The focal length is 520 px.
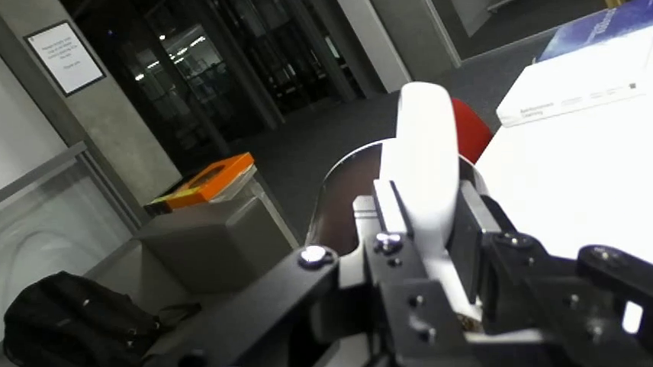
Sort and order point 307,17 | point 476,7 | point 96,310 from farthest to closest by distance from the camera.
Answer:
point 307,17, point 476,7, point 96,310

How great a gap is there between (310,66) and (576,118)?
15.848 feet

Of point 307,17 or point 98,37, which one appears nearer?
point 307,17

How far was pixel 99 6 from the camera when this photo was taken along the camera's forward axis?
577.5 cm

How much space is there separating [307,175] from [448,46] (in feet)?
5.439

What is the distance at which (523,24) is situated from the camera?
13.768 ft

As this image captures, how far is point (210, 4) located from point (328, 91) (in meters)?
1.564

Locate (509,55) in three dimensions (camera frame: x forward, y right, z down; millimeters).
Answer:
(3921, 1389, -973)

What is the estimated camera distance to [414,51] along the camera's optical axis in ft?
14.863

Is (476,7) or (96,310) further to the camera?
(476,7)

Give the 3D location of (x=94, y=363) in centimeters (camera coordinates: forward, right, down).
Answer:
(163.7, -71.4, 55.4)

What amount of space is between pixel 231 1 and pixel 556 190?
5.337 m

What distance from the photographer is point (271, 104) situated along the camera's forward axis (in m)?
5.768

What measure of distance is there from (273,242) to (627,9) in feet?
3.904

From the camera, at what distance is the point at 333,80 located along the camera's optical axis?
522.5cm

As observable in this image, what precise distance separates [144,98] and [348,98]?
244.2 cm

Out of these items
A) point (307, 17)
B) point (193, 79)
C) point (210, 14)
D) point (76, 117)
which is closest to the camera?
point (76, 117)

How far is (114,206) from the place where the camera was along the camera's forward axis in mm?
2528

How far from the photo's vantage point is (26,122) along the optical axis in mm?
2429

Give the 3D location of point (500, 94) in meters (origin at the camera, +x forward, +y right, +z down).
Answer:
(3.272, 1.092, -0.559)

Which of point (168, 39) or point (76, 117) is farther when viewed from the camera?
point (168, 39)

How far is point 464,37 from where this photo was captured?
4551 mm

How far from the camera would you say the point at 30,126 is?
7.998 ft
